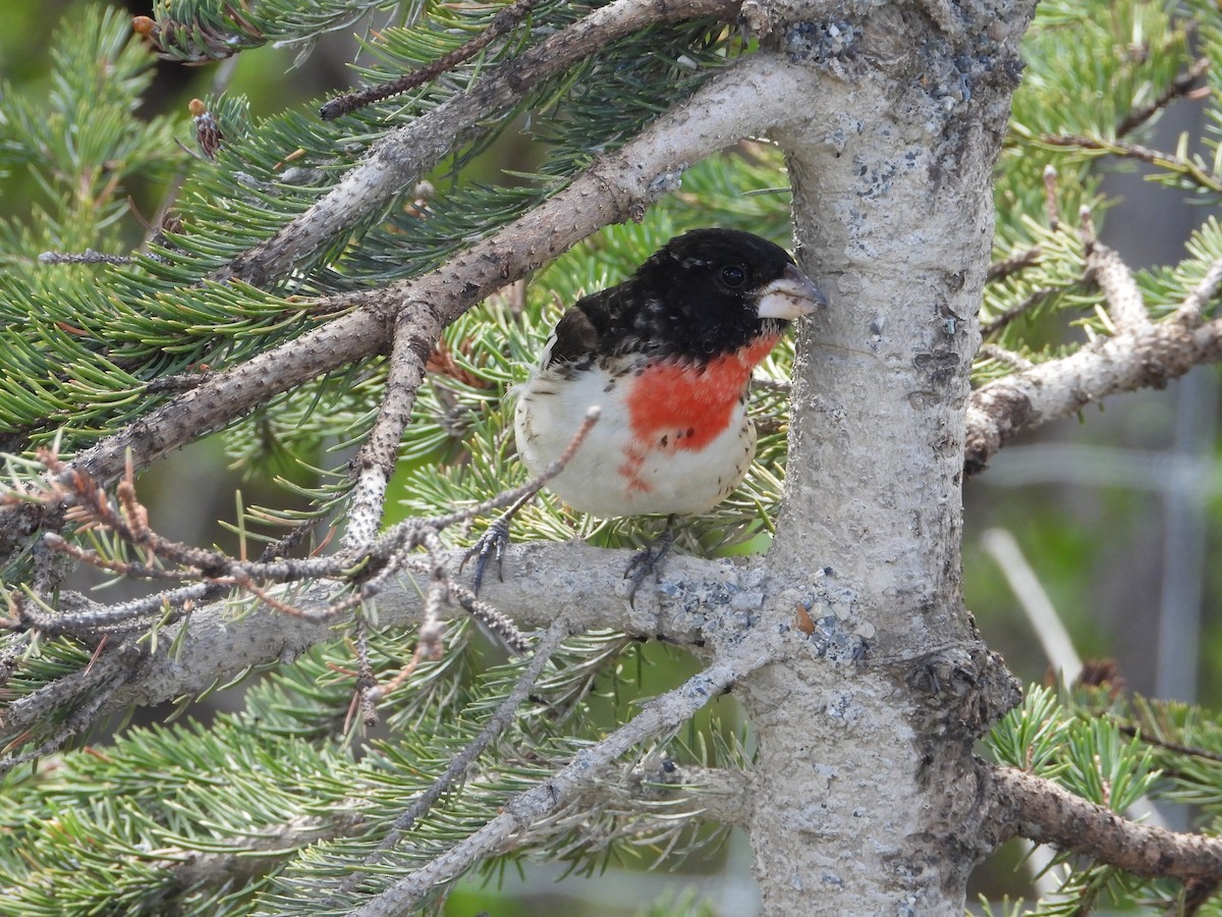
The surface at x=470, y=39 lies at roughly 497 millimeters from the camera.
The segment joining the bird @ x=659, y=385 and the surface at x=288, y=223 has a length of 182 millimeters.
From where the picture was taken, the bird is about 629 millimeters away.
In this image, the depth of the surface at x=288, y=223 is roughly 479 millimeters.
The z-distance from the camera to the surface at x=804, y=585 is 540 millimeters.
